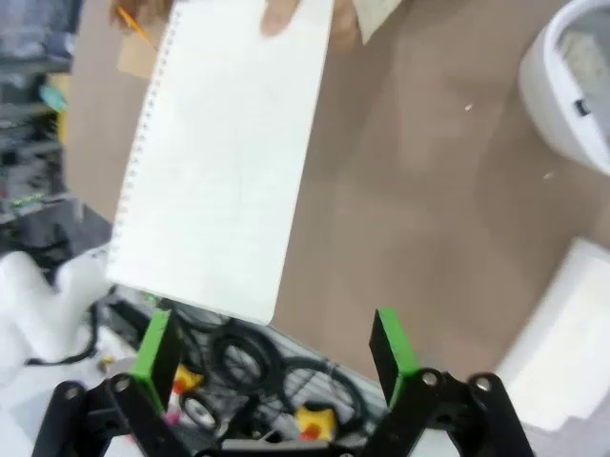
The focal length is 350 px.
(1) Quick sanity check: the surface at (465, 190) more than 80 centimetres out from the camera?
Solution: no
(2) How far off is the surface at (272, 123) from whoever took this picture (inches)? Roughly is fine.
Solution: I'd say 8 inches.
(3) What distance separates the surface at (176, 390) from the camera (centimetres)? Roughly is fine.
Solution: It's about 87 centimetres away.
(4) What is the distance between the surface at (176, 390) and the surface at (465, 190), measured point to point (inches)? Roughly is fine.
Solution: 35 inches
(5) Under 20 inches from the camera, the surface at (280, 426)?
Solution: no
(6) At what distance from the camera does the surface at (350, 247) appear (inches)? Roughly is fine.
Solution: Roughly 16 inches.
